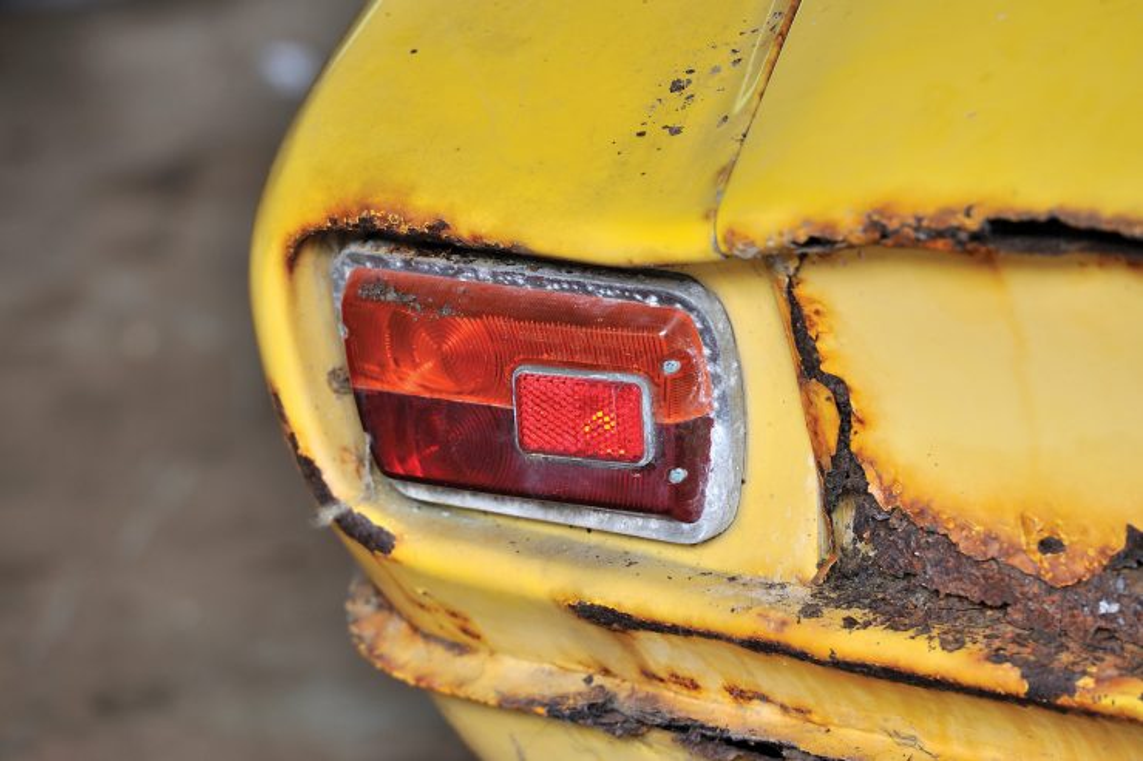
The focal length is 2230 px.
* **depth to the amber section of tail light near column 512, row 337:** 114.8 centimetres
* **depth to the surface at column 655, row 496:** 116.2 centimetres
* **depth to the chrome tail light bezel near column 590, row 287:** 112.2 centimetres
